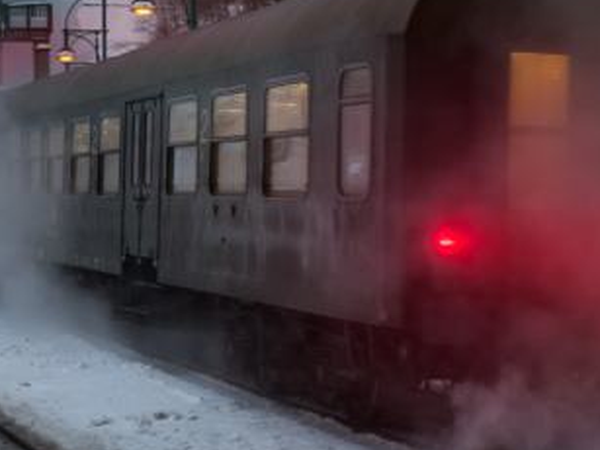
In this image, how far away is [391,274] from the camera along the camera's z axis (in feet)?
26.5

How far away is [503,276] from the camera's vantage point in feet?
27.1

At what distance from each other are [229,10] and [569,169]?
46.6 meters

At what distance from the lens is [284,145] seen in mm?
9712

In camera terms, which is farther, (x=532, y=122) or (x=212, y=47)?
(x=212, y=47)

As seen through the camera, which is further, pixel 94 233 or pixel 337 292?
pixel 94 233

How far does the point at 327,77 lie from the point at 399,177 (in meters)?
1.30

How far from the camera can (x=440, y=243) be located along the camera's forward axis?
8056 millimetres

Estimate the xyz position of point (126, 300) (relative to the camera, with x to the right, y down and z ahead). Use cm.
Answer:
(-194, 84, 1436)

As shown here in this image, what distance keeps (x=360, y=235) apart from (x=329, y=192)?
0.58m

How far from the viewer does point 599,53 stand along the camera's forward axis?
861 cm

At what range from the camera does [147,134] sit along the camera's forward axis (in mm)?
12798

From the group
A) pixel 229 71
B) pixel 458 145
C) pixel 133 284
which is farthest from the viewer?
pixel 133 284

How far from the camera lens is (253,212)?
10200mm

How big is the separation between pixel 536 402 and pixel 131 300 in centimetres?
653

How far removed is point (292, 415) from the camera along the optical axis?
390 inches

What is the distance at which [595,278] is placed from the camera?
8490 mm

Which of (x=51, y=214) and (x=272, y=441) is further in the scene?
(x=51, y=214)

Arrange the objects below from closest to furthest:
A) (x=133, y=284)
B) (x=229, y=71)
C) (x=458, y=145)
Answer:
(x=458, y=145) < (x=229, y=71) < (x=133, y=284)

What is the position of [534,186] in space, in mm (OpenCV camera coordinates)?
(1519, -247, 8362)

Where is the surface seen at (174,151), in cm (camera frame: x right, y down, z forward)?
(-118, -69, 1211)

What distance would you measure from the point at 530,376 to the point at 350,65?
2.37 meters

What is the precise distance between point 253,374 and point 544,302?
358 cm
